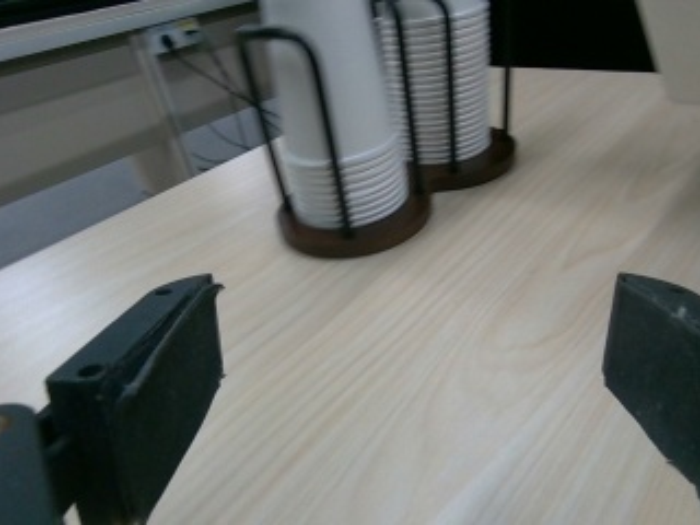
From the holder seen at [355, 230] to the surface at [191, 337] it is 210 mm.
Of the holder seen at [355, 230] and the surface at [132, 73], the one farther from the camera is the surface at [132, 73].
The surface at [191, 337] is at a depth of 84 mm.
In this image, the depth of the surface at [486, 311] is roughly 229 mm.
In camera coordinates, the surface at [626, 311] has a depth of 87 mm.
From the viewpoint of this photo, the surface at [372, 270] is 275 mm away.
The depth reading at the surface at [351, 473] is 173 mm.
